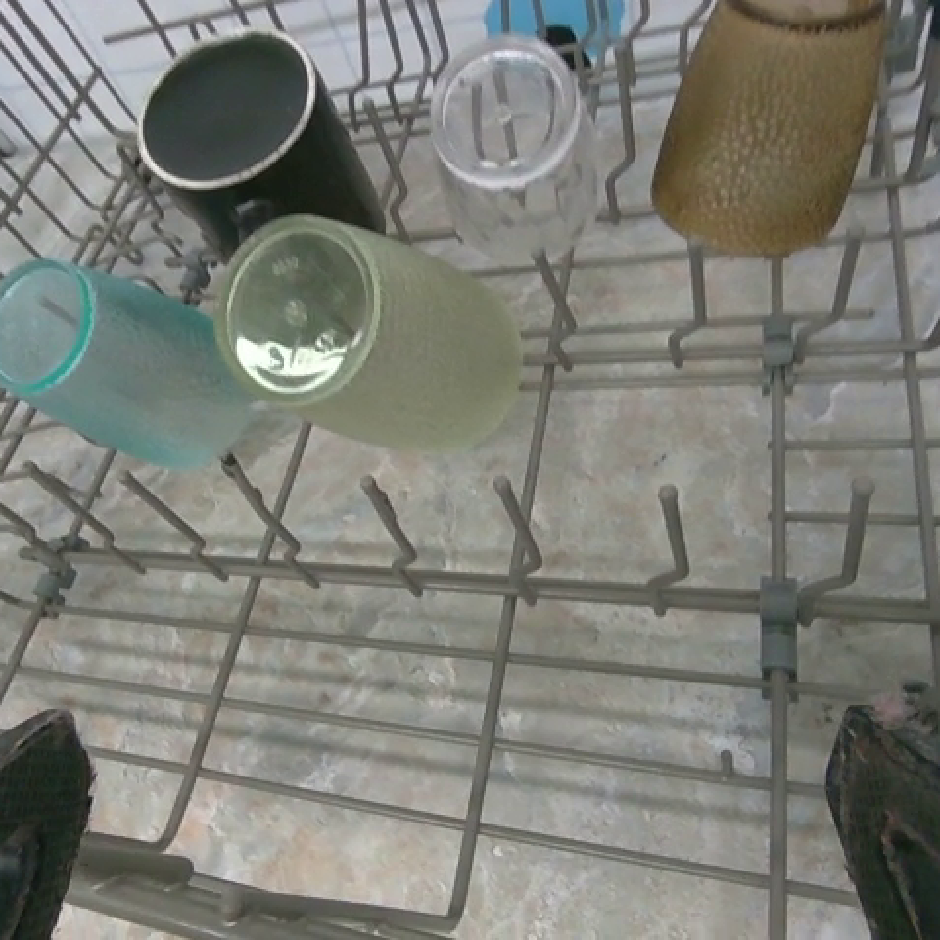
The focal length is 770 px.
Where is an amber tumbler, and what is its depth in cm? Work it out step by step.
Position in the image: (770, 116)
Opposite edges: (679, 90), (861, 143)
Size in the image = √((861 - 679)² + (143 - 90)²) = 190 px
Physical size ≈ 6.5 cm
Distance = focal length × physical size / size in the image = 770 × 6.5 / 190 = 26.3 cm
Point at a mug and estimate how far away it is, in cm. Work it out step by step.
Position in the image: (243, 136)
Opposite edges: (170, 195), (336, 115)
Size in the image = √((336 - 170)² + (195 - 115)²) = 184 px
Physical size ≈ 7.5 cm
Distance = focal length × physical size / size in the image = 770 × 7.5 / 184 = 31.4 cm
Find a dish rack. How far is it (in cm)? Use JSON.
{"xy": [525, 676], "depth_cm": 29.2}
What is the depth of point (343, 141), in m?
0.332
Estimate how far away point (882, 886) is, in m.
0.083
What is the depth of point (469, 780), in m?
0.278
